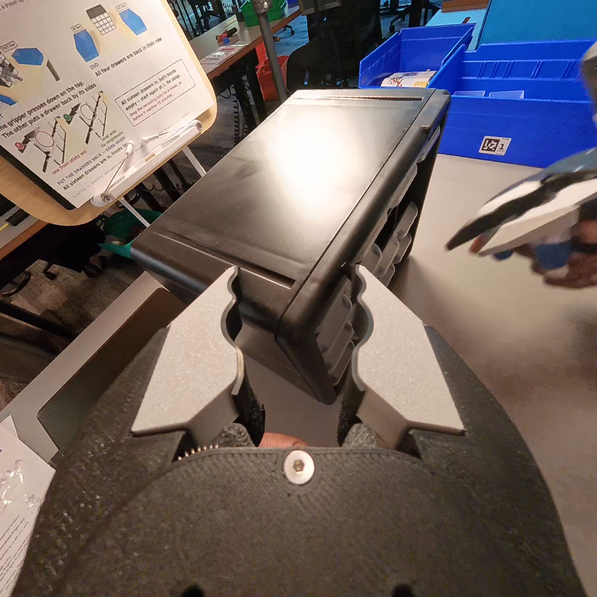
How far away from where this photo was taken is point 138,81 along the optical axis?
0.351 meters

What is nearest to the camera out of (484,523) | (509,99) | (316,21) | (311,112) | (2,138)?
(484,523)

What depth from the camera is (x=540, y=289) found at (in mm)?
326

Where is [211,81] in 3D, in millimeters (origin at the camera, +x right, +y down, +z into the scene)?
(-573, -1425, 1646)

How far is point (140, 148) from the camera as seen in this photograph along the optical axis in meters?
0.375

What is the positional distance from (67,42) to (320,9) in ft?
5.929

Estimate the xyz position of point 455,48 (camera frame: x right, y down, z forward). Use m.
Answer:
(0.384, -0.612, 0.614)

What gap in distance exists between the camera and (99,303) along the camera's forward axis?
1712 mm

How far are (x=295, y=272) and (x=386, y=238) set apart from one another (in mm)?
173

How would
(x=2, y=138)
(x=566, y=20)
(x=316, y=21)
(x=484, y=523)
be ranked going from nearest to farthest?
1. (x=484, y=523)
2. (x=2, y=138)
3. (x=566, y=20)
4. (x=316, y=21)

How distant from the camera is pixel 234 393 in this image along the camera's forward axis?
2.74 inches

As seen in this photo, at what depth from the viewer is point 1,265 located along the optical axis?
1.121 metres

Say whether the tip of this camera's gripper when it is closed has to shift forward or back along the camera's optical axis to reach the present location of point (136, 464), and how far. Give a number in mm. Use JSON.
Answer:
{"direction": "back", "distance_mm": 98}

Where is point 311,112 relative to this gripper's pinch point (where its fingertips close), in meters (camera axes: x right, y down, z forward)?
(0.012, -0.163, 0.089)

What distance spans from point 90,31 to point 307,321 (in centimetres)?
45.9

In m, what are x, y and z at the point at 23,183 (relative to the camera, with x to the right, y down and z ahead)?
(-0.334, -0.140, 0.303)

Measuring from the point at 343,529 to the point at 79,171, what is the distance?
1.533 feet

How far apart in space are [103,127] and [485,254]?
48.0 cm

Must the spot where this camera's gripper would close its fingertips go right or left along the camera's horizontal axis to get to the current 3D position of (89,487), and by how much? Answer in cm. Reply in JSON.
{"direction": "left", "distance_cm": 4.3}

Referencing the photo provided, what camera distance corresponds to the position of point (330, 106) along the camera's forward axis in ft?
0.790

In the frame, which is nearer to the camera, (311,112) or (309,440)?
(311,112)

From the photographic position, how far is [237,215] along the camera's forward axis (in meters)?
0.182

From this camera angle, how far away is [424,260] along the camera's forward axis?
0.383 meters

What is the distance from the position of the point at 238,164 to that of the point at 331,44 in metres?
2.438

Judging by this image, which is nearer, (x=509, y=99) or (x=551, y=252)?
(x=551, y=252)

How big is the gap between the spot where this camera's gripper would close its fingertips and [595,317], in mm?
381

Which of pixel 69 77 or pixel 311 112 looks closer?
pixel 311 112
